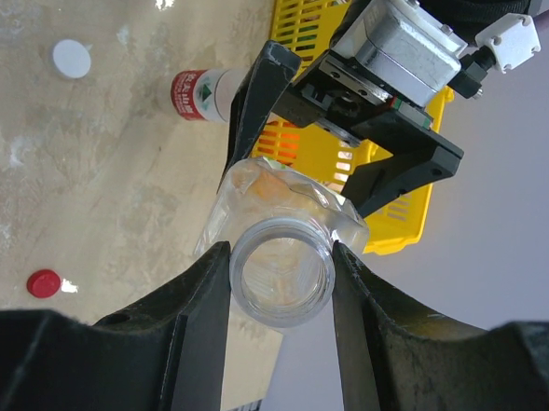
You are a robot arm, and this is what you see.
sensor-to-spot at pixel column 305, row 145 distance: 56.0 cm.
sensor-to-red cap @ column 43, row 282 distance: 41.9 cm.
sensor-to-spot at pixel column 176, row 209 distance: 55.4 cm.
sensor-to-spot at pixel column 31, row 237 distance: 41.0 cm.
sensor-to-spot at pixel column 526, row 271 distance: 63.0 cm.
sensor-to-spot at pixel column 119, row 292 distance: 50.7 cm.
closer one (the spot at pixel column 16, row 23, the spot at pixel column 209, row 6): The spot at pixel column 16, row 23.
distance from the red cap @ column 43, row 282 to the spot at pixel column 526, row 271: 74.0 cm.
